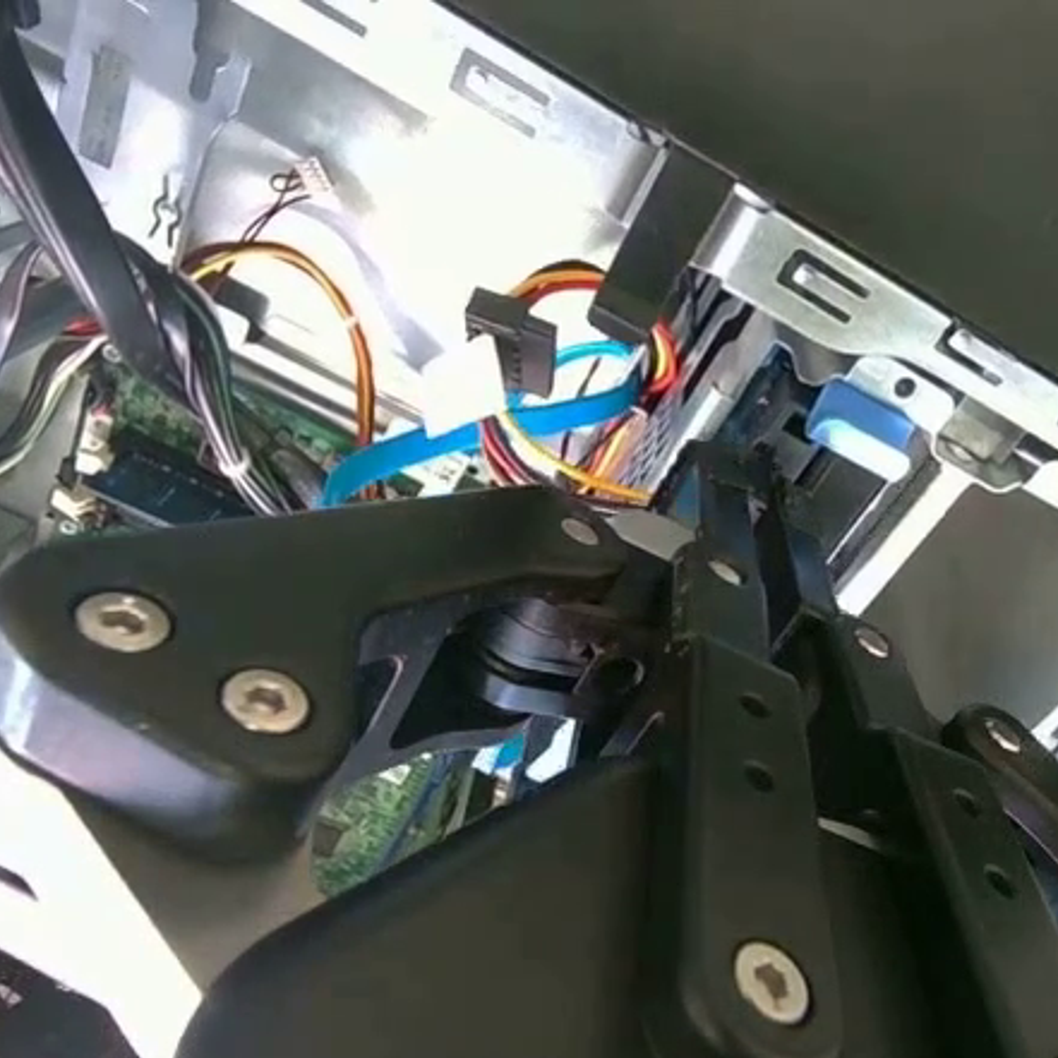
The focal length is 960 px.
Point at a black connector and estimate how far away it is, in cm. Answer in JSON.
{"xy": [524, 337], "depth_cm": 15.5}
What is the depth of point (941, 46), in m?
0.107
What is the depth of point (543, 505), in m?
0.115
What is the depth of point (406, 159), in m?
0.277
